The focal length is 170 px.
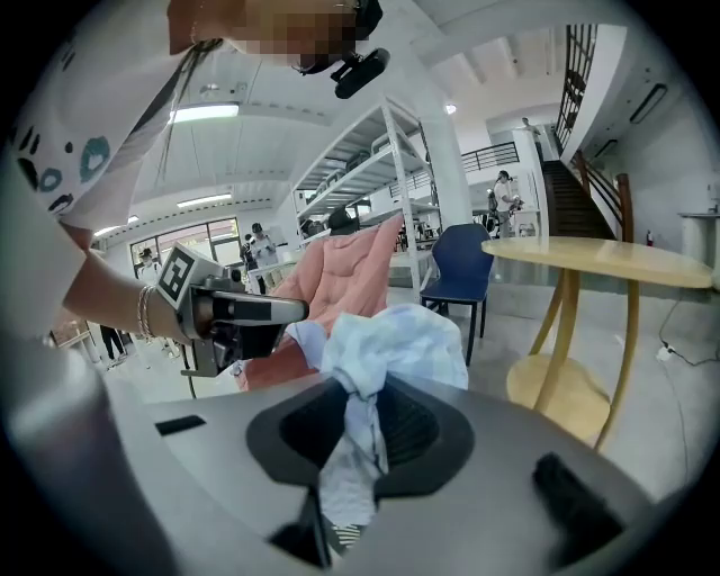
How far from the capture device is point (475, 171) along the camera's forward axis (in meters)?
5.031

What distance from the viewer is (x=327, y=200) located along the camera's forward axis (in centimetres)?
196.1

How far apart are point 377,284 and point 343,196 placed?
1822 millimetres

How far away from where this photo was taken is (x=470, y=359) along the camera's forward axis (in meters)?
0.876

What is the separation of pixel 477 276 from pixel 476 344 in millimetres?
479

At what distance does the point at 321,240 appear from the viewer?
3.236 feet

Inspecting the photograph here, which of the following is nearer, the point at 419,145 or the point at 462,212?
the point at 462,212

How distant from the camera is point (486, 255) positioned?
3.229ft

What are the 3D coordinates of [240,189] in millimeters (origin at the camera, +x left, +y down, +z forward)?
(3147, -2491, 3407)

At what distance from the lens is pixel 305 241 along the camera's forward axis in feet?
7.909

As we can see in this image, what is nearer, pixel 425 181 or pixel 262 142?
pixel 262 142

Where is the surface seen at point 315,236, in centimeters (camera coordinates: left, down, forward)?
(64.0, -66.8, 213.6)

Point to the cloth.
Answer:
[387,344]

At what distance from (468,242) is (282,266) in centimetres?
191.7

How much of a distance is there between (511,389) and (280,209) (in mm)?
6137

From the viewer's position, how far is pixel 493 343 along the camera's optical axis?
3.270 ft

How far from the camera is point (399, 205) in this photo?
112.0 cm

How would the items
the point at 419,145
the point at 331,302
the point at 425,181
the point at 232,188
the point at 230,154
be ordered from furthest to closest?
the point at 425,181 → the point at 419,145 → the point at 232,188 → the point at 230,154 → the point at 331,302
